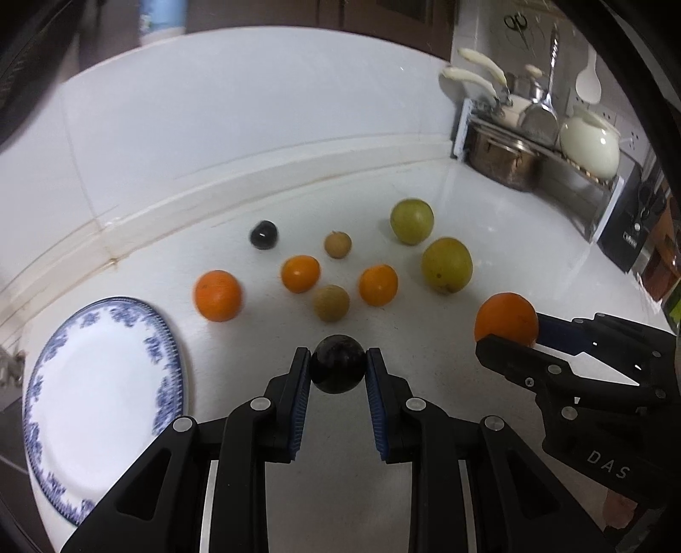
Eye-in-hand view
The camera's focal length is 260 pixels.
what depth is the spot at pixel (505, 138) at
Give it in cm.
39.6 cm

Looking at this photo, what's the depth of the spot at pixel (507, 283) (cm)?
24.6 cm

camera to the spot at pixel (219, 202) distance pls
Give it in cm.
30.4 cm

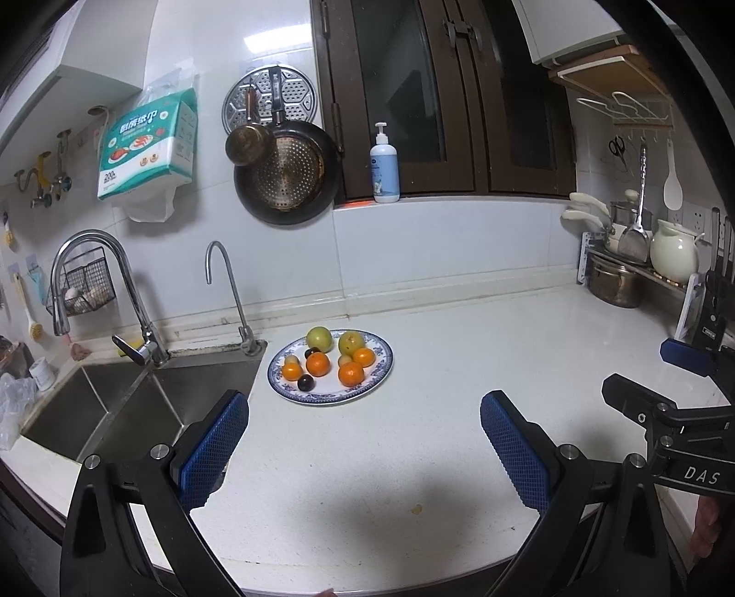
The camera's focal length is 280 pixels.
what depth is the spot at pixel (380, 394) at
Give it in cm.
41.0 cm

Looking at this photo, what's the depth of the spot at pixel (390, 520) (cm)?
22.6 cm

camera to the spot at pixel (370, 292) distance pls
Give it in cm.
66.0 cm

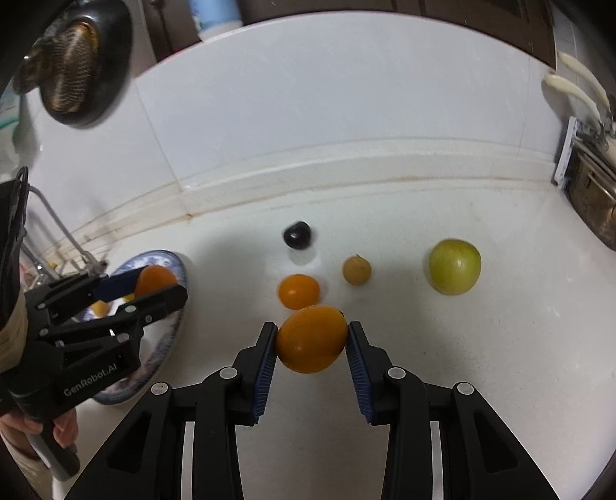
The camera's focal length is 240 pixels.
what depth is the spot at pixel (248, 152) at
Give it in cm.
29.1 cm

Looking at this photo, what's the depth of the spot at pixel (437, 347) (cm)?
16.1 cm

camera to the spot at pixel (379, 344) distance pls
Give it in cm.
17.3 cm

